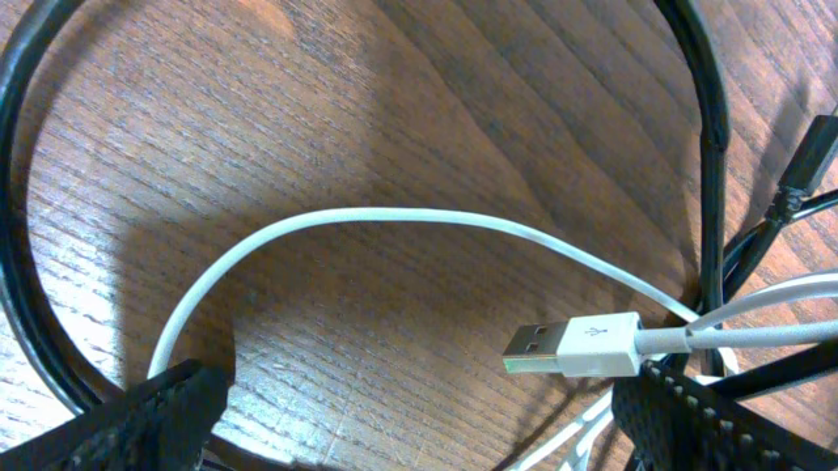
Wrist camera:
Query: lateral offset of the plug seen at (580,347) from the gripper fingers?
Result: right 37 mm
